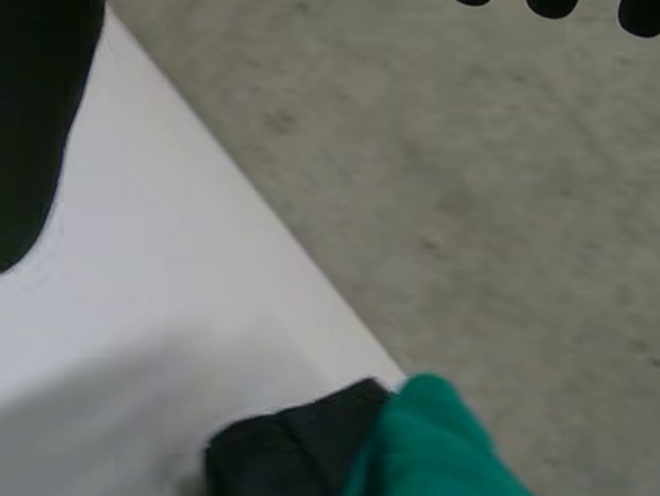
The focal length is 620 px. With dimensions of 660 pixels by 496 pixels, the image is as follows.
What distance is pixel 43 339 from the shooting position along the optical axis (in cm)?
29.2

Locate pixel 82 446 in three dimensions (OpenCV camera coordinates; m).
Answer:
(-0.105, 0.084, 0.270)

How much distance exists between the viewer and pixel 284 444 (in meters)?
0.296

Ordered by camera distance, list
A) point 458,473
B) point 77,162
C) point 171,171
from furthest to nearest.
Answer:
1. point 171,171
2. point 77,162
3. point 458,473

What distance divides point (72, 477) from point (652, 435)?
1.848ft

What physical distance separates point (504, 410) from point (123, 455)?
46.1 centimetres

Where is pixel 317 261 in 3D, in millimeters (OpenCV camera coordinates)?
(-13, 14, 676)

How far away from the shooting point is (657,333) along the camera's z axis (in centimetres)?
59.5

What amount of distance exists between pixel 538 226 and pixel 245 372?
34.8cm

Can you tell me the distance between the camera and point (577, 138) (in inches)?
23.21

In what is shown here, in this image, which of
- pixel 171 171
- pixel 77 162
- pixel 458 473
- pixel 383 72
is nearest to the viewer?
pixel 458 473

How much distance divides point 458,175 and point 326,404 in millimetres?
341

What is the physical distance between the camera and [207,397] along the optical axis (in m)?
0.359

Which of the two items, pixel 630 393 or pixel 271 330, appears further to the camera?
pixel 630 393

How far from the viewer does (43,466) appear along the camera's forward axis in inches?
9.84

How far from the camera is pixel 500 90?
0.602 meters

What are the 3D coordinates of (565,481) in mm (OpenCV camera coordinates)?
(245, 243, 639)

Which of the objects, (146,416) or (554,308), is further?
(554,308)

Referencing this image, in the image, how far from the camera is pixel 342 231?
0.664 meters

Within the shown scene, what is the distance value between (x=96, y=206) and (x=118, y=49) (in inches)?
11.80

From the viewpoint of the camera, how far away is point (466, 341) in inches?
25.43

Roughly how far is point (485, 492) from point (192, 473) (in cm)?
14.3

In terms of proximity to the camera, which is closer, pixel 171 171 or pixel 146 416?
pixel 146 416
